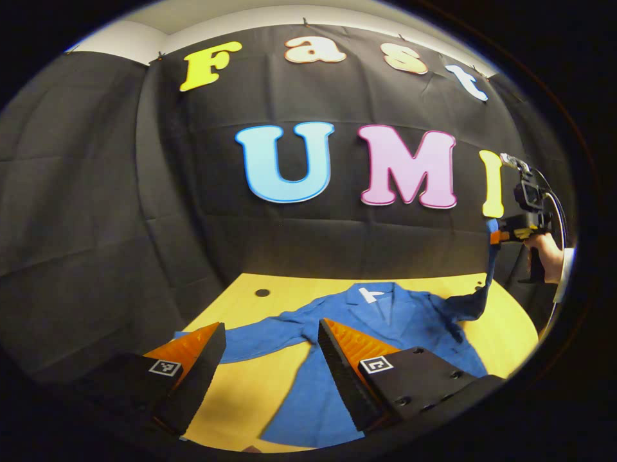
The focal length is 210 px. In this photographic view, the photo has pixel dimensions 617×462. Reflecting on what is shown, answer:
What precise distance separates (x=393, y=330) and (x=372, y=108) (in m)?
0.772

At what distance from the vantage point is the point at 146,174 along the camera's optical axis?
0.645 meters

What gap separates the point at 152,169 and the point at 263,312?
0.801 m

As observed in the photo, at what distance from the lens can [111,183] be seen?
50.5 cm

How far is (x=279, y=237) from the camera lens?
0.787 m

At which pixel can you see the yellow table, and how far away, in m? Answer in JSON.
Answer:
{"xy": [256, 385], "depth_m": 0.305}

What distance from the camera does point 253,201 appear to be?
0.746 meters

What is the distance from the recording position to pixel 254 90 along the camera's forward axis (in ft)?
1.904

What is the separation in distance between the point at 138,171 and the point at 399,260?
113.5 centimetres

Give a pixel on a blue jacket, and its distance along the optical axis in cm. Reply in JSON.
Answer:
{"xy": [391, 326], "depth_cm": 48.0}

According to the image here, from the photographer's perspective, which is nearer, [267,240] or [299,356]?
[299,356]

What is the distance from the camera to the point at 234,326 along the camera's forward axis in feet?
1.670

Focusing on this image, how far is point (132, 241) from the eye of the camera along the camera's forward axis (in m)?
0.613

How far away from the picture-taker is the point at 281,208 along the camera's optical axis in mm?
743

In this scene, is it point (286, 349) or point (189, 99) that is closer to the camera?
point (286, 349)

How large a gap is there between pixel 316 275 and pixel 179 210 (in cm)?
68.2

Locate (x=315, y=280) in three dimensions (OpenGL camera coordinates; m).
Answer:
(0.032, -0.226, -0.818)

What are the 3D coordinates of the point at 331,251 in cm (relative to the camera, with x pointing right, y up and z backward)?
(8.9, -8.9, -77.8)
